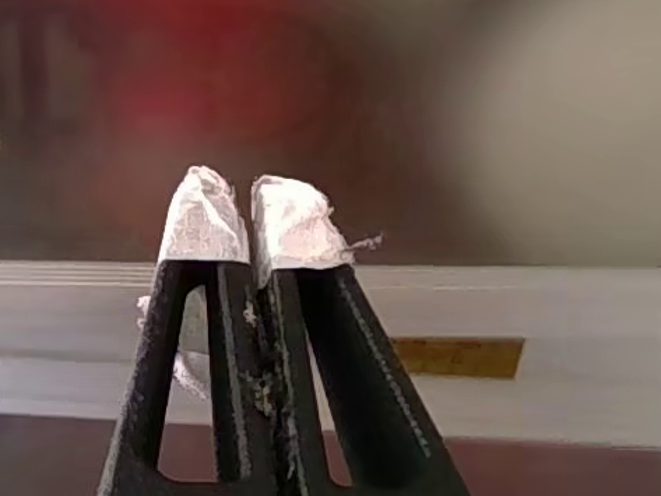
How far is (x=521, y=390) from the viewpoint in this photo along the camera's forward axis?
0.428 meters

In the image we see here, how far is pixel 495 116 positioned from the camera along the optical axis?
0.371 meters

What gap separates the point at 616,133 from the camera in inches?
14.88

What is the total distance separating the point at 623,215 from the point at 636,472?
5.42 inches

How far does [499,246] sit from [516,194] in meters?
0.024

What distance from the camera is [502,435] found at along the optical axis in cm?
44.3

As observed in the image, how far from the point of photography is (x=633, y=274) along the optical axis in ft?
1.334

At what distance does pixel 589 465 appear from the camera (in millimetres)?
455

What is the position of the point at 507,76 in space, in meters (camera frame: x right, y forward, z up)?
(0.065, 0.363, 0.067)

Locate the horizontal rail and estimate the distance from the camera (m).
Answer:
[598, 305], 0.411 m

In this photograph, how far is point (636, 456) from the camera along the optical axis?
454 mm

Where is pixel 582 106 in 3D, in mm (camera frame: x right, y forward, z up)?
(94, 372, 55)

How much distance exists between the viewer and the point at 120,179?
364 mm
